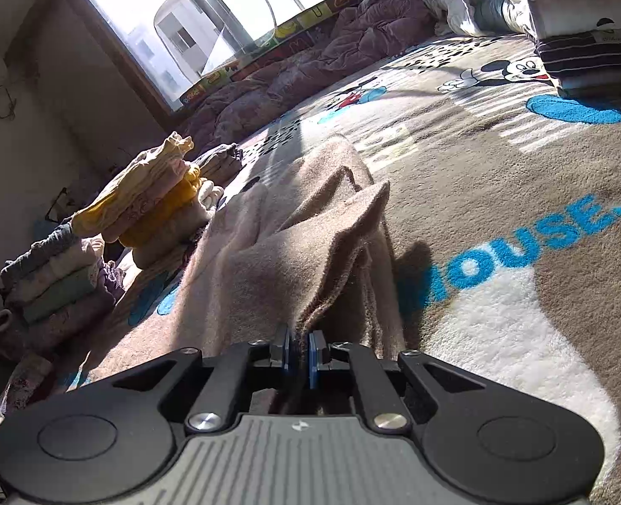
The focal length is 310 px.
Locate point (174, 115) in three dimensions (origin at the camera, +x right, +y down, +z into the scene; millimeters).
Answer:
(-870, -895, 1765)

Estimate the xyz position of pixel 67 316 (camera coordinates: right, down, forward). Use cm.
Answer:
(-48.9, 12.7, 48.6)

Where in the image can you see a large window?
(225,25)

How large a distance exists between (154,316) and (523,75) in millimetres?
620

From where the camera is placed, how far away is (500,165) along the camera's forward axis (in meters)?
0.22

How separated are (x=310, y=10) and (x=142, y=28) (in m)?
1.14

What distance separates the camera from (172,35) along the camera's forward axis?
152.6 centimetres

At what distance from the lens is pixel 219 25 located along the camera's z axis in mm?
1498

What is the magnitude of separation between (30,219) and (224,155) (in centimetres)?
158.3

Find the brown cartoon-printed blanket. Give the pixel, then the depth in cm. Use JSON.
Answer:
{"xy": [513, 181], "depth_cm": 19.4}

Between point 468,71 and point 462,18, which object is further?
point 462,18

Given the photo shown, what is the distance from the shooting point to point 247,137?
1.38 metres

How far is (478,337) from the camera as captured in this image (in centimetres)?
13.7

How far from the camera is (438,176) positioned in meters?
0.26

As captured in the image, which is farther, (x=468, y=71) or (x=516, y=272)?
(x=468, y=71)

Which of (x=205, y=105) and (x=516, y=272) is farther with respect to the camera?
(x=205, y=105)

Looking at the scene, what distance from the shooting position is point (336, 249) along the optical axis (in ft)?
0.53

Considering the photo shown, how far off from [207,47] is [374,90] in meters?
1.47

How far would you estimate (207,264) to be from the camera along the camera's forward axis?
0.31 m
